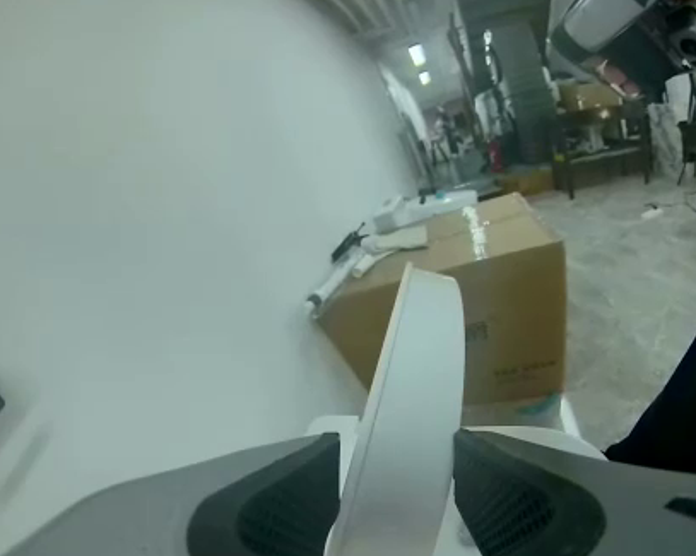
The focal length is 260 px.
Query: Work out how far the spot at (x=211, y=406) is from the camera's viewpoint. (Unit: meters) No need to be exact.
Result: ~0.52 m
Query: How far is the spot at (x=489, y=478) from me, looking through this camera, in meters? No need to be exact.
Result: ~0.06 m
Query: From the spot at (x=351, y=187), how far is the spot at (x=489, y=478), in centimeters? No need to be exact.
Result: ~153 cm
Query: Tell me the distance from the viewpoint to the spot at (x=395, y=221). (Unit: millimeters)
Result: ~1327 mm
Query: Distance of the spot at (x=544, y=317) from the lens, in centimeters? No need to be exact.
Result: ~63 cm
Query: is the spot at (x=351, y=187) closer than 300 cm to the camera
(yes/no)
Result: yes
